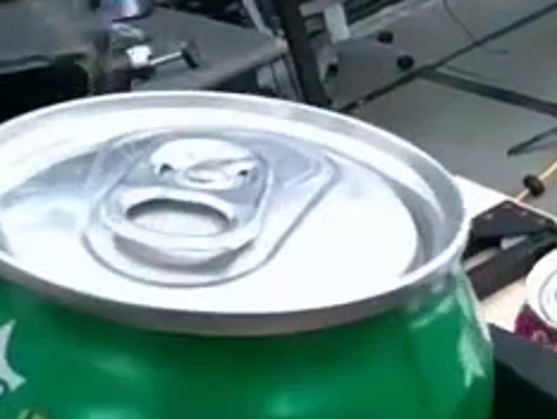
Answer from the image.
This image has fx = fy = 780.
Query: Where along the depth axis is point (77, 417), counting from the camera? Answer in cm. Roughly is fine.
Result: 7 centimeters, roughly.
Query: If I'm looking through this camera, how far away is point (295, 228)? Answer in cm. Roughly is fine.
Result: It's roughly 8 centimeters from the lens.
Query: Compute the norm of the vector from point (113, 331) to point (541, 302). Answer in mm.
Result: About 208 millimeters, straight-line.
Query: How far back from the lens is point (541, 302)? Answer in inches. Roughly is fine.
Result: Looks like 10 inches.
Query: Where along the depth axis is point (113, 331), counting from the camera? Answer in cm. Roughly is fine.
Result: Roughly 7 centimeters.
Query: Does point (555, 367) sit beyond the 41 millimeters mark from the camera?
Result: yes
